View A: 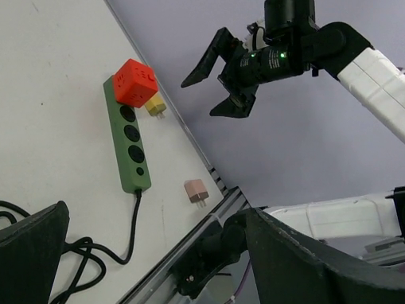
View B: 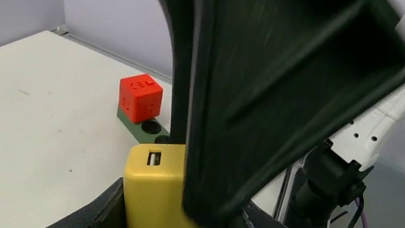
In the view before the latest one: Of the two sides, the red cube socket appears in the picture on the left.
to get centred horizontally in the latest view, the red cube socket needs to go right.
